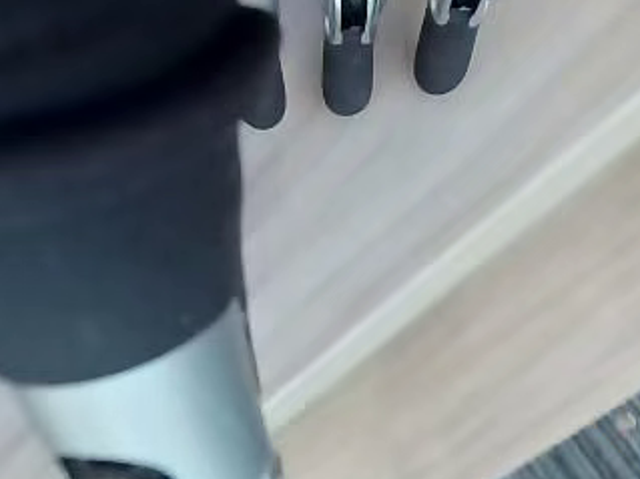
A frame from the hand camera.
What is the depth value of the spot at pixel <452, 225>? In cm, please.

12.7 cm.

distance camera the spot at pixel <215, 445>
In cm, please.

6.4 cm from the camera.

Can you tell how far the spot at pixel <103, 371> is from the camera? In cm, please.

About 5.4 cm from the camera.

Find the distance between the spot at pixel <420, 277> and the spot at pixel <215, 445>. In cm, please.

Roughly 7.4 cm.

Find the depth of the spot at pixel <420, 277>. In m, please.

The depth is 0.129 m.

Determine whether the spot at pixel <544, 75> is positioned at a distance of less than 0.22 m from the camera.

Yep.

